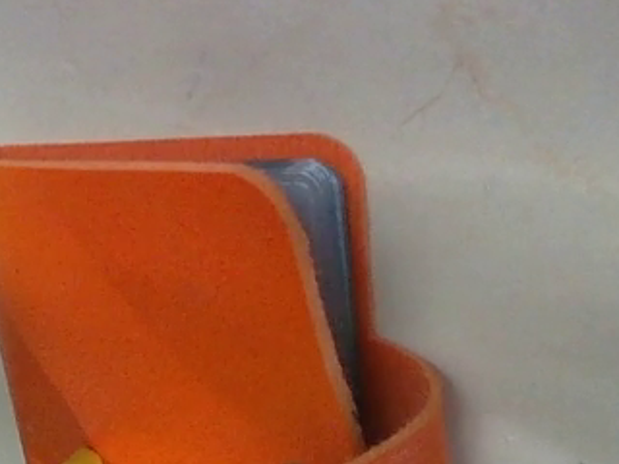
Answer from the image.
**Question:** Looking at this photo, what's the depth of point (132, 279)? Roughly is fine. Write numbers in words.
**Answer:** Eleven centimetres

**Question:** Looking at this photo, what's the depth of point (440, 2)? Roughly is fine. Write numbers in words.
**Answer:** Ten centimetres

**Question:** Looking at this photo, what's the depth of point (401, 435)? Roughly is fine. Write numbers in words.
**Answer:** Ten centimetres

